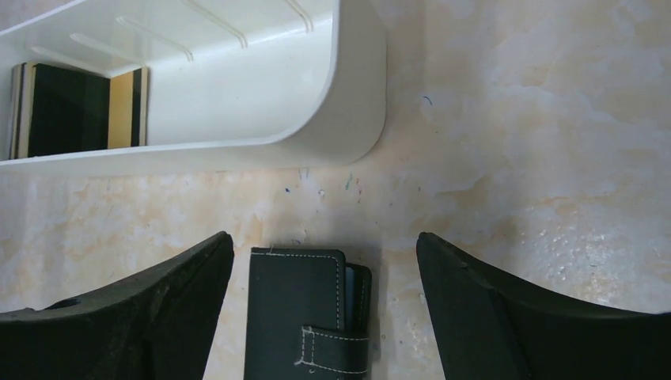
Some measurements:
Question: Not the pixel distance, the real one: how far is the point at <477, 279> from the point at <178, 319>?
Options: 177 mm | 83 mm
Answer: 83 mm

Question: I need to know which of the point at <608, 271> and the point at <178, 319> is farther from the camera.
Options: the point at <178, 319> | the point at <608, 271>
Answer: the point at <608, 271>

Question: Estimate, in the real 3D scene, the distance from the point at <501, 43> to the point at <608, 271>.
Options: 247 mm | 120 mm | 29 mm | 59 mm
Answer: 120 mm

